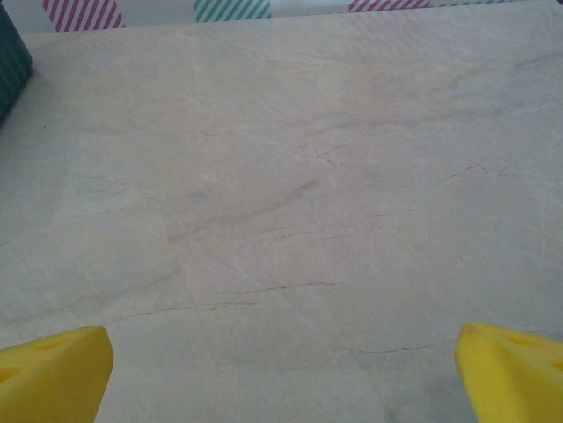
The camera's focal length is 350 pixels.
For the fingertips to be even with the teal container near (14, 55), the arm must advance 265 millimetres.
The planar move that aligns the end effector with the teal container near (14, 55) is 236 millimetres left and 64 millimetres up.
